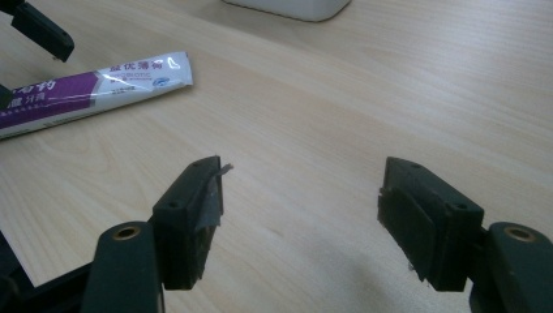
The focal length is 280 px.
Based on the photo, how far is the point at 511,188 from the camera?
5.65 inches

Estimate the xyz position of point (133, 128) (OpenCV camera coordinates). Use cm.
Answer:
(-10.5, -2.1, 20.9)

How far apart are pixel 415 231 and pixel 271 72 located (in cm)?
17.5

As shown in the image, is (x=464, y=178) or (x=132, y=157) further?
(x=132, y=157)

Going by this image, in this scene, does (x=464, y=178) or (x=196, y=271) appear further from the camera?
(x=464, y=178)

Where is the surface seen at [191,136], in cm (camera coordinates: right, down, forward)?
(-5.9, -1.4, 19.6)

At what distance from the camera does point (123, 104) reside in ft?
0.734

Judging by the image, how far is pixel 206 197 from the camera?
80mm

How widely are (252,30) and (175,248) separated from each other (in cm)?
24.4

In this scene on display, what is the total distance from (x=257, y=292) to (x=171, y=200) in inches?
3.24

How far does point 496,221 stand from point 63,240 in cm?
23.0

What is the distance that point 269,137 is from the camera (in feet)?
0.608

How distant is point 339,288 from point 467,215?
77mm

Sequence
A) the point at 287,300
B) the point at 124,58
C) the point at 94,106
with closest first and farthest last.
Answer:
1. the point at 287,300
2. the point at 94,106
3. the point at 124,58

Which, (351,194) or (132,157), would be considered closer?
(351,194)

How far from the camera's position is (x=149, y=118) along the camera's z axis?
213 millimetres

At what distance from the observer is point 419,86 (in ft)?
0.637

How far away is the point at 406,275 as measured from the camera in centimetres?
12.6

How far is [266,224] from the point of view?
150mm

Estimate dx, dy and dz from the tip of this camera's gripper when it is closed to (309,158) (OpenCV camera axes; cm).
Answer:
(1.1, -0.5, 5.9)

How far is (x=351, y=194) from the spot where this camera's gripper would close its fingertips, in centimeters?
5.4

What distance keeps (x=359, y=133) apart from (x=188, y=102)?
0.129m

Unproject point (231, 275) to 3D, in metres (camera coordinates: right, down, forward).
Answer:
(-0.022, 0.058, 0.137)

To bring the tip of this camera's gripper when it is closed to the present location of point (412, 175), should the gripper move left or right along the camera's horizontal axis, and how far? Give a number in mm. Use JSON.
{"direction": "right", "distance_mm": 31}

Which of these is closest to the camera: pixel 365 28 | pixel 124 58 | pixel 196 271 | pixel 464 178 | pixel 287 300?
pixel 196 271

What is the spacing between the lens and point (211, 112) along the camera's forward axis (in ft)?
0.679

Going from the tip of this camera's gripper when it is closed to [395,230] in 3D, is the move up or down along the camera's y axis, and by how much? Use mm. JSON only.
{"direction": "down", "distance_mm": 17}
